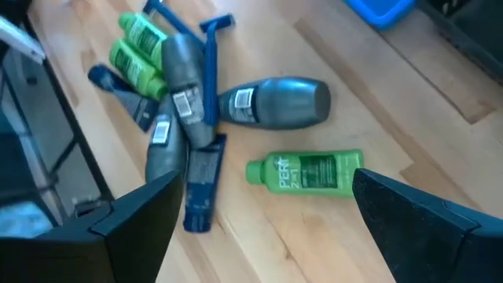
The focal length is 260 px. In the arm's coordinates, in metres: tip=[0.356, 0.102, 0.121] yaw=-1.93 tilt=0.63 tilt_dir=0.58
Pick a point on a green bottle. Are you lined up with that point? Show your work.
Green bottle: at (306, 170)
Going straight down, the gripper lands at: (331, 164)
Gap right in the picture ≈ -0.019 m
Gap up in the picture ≈ -0.006 m
Picture right, in the arm's axes = (cos(yaw), sin(yaw)) = (cos(-1.93), sin(-1.93)) = (-0.352, -0.936)
Picture up, in the arm's axes = (-sin(yaw), cos(yaw)) = (0.936, -0.352)
Move = gap right * picture right + gap up * picture up = -0.019 * (-0.352, -0.936) + (-0.006) * (0.936, -0.352) = (0.001, 0.020) m
Goal = tip + move = (0.356, 0.102) + (0.001, 0.020) = (0.357, 0.122) m
Distance to move = sqrt(0.001^2 + 0.020^2) = 0.02002 m
Lined up (within 0.02 m)? 0.02002 >= 0.02, so no
